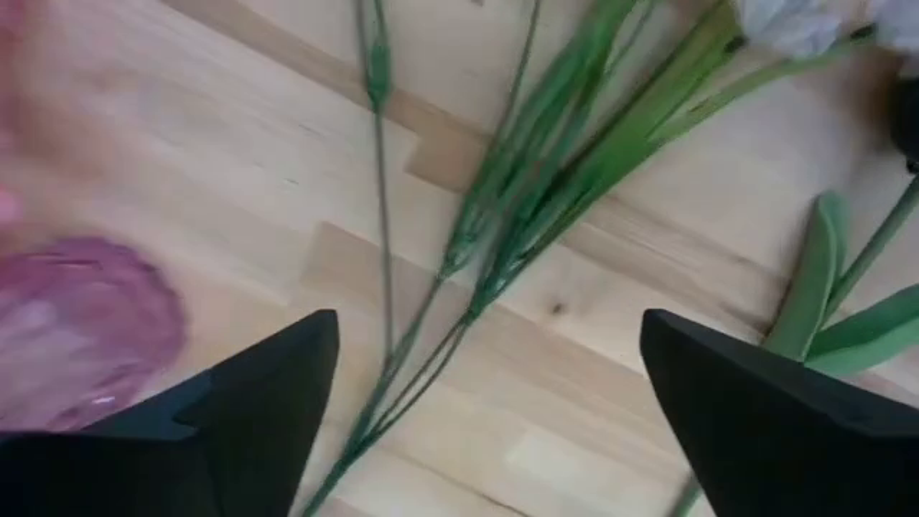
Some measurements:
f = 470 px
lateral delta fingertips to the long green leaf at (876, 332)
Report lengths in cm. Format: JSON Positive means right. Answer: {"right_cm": 12.7}
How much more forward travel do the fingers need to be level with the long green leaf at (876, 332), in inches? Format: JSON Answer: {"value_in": 1.5}
